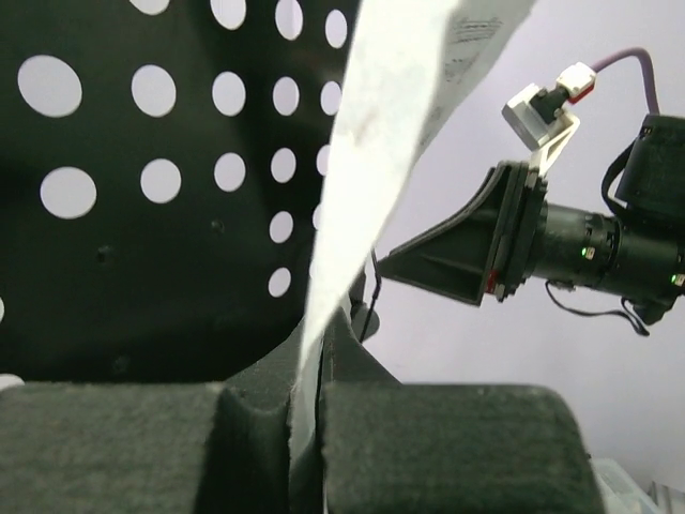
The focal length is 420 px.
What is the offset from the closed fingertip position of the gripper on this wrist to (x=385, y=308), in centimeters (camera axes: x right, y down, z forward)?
(9.1, 8.0, 73.9)

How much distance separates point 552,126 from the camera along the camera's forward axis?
290mm

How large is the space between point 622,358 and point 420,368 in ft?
1.21

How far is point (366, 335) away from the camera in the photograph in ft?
1.24

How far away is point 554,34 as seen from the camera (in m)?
0.57

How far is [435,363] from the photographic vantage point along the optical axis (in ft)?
2.84

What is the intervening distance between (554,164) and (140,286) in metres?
0.61

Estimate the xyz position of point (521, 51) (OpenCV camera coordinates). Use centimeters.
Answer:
(25.4, -30.5, 60.2)

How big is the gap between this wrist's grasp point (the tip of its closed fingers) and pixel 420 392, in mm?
117

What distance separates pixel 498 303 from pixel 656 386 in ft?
0.88

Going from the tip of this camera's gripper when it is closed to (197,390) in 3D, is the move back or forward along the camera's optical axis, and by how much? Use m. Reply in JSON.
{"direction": "back", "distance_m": 0.115}

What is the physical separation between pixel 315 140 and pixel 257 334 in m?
0.14

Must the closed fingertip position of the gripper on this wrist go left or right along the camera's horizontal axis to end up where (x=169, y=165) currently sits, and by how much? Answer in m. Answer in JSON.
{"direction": "left", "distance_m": 0.082}

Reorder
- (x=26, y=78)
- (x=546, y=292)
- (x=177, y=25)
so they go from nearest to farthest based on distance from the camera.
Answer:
(x=26, y=78) < (x=177, y=25) < (x=546, y=292)

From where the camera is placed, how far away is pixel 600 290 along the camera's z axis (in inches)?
11.41

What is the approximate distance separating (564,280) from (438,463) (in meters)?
0.30

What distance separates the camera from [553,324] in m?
0.71

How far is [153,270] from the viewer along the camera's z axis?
21.9 centimetres

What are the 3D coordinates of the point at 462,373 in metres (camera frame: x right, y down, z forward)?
(0.234, 0.222, 0.837)

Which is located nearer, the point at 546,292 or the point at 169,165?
the point at 169,165

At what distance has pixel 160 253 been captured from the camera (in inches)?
8.65

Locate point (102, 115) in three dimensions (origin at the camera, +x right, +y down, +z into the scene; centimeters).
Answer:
(-10.5, -6.3, 17.8)

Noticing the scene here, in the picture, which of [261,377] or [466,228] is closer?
[261,377]

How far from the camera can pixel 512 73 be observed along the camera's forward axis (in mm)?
618

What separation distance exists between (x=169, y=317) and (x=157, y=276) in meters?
0.03

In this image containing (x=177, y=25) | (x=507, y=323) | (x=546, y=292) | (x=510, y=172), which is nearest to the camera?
(x=177, y=25)

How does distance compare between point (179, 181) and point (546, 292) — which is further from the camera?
point (546, 292)
